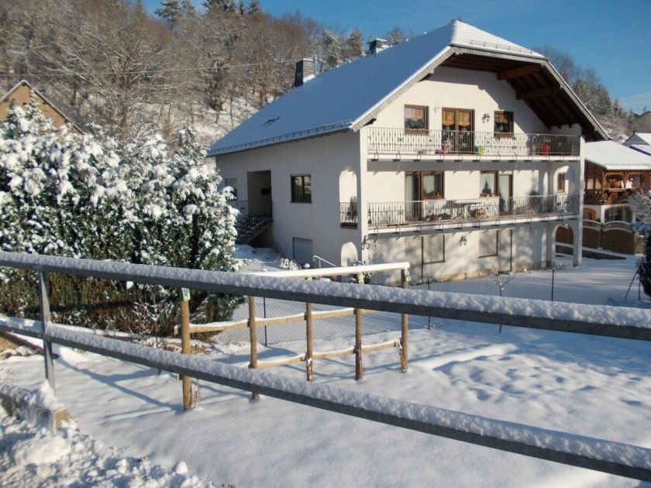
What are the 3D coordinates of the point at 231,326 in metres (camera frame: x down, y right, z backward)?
(1.02, -1.16, -6.07)

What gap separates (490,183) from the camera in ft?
76.9

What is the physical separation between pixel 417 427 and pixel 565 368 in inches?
264

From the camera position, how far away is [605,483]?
102 inches

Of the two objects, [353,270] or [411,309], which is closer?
[411,309]

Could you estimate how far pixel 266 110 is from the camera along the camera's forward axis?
94.3 feet

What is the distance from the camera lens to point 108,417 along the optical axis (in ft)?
9.92

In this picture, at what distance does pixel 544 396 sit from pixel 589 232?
31.0 meters

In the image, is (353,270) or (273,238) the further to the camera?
(273,238)

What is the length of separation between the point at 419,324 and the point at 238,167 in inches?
678

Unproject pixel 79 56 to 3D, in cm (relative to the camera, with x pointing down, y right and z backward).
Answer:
(-1313, -1719, -3441)

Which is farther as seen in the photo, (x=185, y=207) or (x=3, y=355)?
(x=185, y=207)

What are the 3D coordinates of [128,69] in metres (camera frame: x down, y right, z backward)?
(-11.77, -13.28, -33.16)

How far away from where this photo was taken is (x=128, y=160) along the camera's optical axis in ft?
28.8

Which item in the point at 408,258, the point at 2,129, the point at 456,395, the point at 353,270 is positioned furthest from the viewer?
the point at 408,258

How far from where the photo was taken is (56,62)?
37.0 m

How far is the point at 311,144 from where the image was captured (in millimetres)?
20719

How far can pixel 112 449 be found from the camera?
2467mm

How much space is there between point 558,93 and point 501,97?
243 centimetres

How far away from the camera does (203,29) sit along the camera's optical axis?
2196 inches

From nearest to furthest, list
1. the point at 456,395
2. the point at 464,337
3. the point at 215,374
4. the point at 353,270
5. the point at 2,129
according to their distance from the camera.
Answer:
1. the point at 215,374
2. the point at 456,395
3. the point at 353,270
4. the point at 2,129
5. the point at 464,337

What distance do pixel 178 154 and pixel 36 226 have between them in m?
2.83

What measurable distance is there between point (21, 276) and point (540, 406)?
699 centimetres
